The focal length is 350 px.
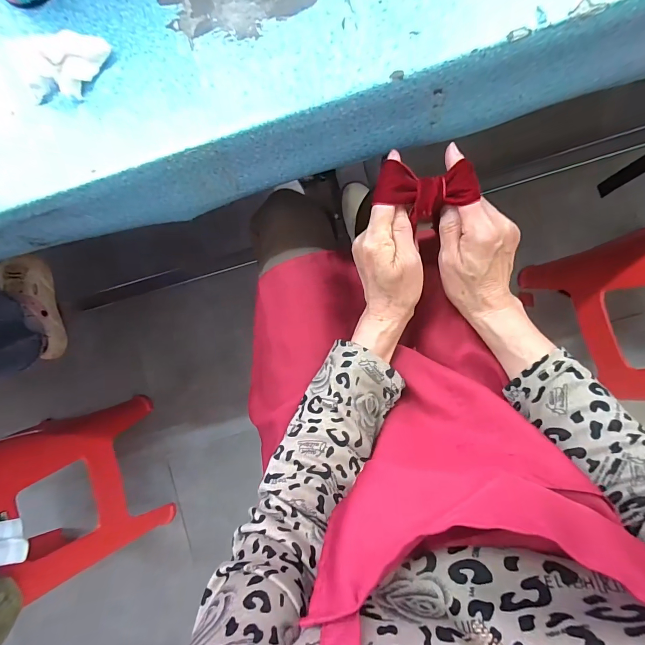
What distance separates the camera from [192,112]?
26.8cm

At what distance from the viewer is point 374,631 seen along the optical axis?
0.571 feet

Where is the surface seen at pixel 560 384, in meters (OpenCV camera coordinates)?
(0.201, 0.053, 0.293)

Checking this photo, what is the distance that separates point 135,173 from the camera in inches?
10.85

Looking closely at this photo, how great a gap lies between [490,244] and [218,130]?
0.761ft

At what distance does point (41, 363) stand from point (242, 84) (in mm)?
1018

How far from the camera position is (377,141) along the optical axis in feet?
1.033

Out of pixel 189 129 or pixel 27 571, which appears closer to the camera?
pixel 189 129

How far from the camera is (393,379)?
321 millimetres

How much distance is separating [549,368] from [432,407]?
103 millimetres

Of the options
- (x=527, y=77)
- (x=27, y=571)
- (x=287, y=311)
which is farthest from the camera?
(x=27, y=571)

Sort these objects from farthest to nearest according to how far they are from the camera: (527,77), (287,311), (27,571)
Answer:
(27,571), (287,311), (527,77)

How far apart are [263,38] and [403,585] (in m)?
0.391

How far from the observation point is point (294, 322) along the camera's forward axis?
38.1 centimetres

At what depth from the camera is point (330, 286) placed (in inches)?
15.43

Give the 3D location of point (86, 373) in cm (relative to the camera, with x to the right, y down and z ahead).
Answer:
(-67.3, 14.9, 98.3)

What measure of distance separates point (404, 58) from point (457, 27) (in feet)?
0.136

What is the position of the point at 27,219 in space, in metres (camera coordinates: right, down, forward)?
(-0.245, -0.084, 0.292)

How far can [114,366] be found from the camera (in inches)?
40.00

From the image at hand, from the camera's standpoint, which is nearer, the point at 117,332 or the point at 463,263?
the point at 463,263

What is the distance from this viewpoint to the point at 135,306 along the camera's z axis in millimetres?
993

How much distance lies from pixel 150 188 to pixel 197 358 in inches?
30.37
